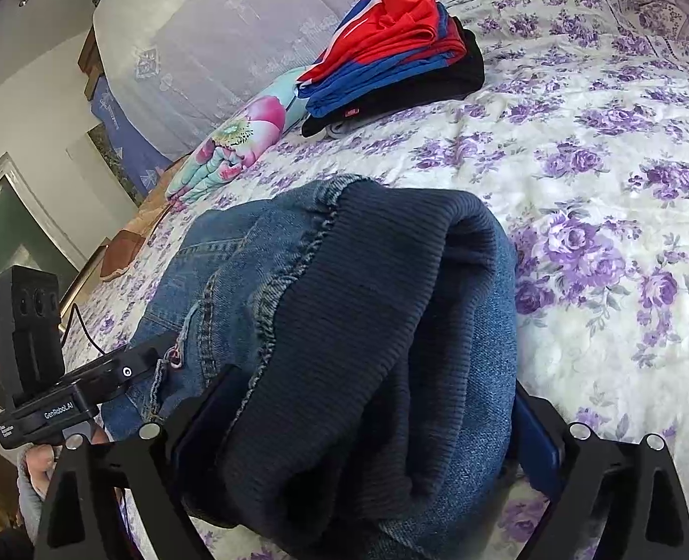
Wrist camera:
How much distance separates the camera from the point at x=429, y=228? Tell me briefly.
Somewhere near 0.080 meters.
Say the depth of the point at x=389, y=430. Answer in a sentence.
Its depth is about 0.072 meters.
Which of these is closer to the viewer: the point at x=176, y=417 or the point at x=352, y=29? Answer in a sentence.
It's the point at x=176, y=417.
